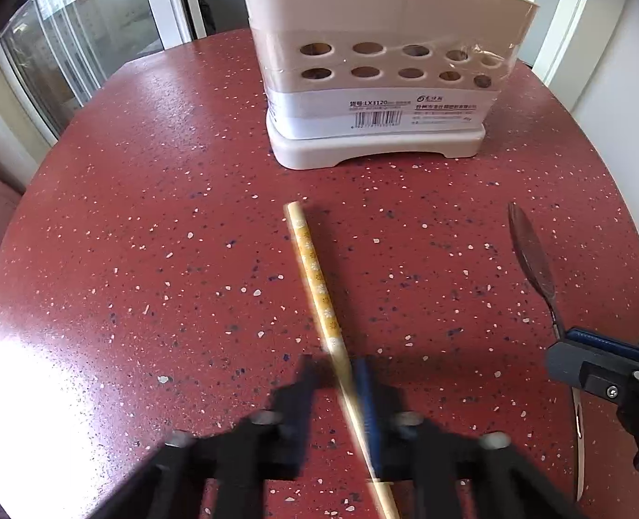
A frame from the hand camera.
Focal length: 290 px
How far does the camera sit from pixel (173, 77), in centimeters? Number only.
28.3
Tell me the distance from the camera to pixel (378, 137). Answer in centimeters. Number only.
16.0
Need to know the nearer one: pixel (257, 368) or pixel (566, 187).
pixel (257, 368)
What's the depth to pixel (303, 206), in centimeters? Number only.
16.4
